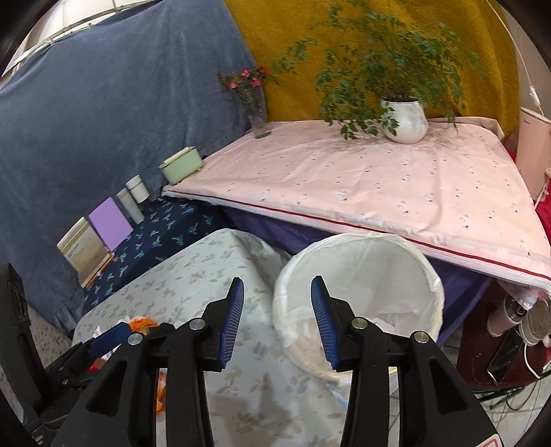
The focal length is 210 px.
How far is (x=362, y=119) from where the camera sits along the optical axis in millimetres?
531

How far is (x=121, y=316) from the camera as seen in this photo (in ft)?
1.33

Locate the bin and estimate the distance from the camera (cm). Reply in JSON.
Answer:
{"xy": [362, 272], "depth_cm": 40.4}

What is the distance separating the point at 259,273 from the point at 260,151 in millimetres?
613

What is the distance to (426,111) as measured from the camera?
58.9 centimetres

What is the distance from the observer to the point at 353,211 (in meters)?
0.37

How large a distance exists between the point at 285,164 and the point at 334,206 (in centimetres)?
31.4

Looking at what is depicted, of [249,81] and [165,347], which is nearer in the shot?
[165,347]

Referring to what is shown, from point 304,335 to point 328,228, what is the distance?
8.30 inches

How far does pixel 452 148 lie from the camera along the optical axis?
44.0cm

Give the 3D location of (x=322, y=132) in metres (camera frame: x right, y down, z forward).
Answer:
(0.194, -0.421, 0.824)

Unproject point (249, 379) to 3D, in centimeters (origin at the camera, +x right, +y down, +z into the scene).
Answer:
(-3.7, 19.9, 23.5)

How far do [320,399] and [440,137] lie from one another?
31.10 inches

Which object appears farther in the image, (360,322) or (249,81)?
(249,81)

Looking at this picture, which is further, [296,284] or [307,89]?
[307,89]

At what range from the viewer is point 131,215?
0.89 metres

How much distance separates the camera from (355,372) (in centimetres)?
5.9

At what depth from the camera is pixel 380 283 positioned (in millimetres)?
399
